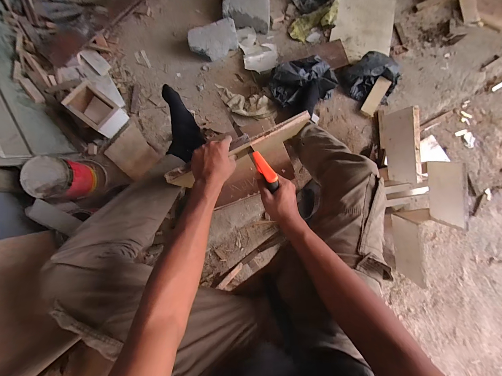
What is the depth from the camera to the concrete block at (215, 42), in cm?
92.1
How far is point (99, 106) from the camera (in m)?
0.798
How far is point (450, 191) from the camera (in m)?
0.802
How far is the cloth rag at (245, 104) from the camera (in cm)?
92.3
